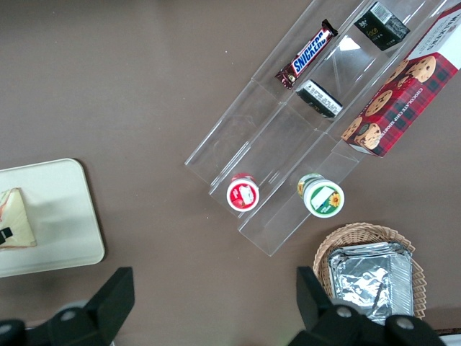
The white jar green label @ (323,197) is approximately 0.05 meters in width.
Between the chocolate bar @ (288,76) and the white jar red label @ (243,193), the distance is 0.21 meters.
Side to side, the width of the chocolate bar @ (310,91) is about 0.03 meters.
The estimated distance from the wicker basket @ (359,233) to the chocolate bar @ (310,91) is 0.35 meters.
